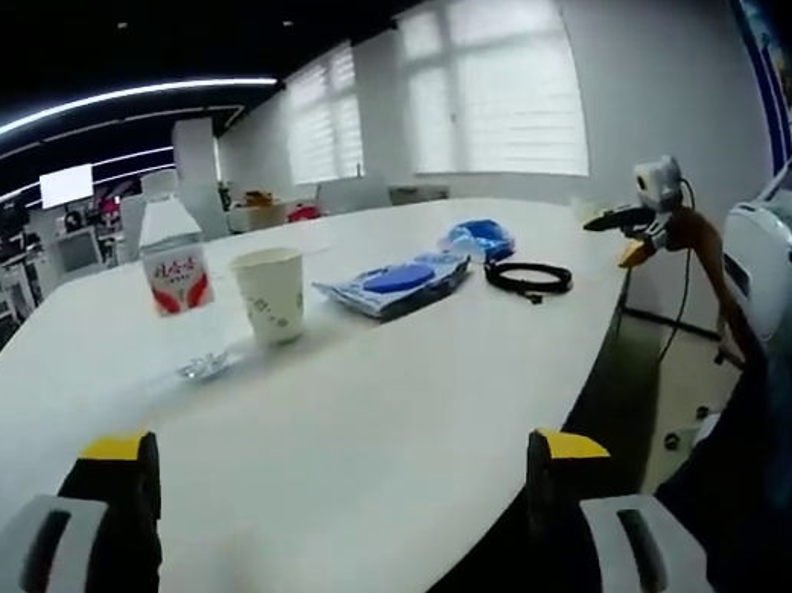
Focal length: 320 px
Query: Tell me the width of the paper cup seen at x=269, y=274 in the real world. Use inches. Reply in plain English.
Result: The paper cup seen at x=269, y=274 is roughly 2.1 in across.
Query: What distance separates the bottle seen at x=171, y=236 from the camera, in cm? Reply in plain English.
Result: From the lens, the bottle seen at x=171, y=236 is about 21.5 cm away.
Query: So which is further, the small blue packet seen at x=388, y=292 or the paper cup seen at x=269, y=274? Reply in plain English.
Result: Of the small blue packet seen at x=388, y=292 and the paper cup seen at x=269, y=274, the one with the larger depth is the small blue packet.
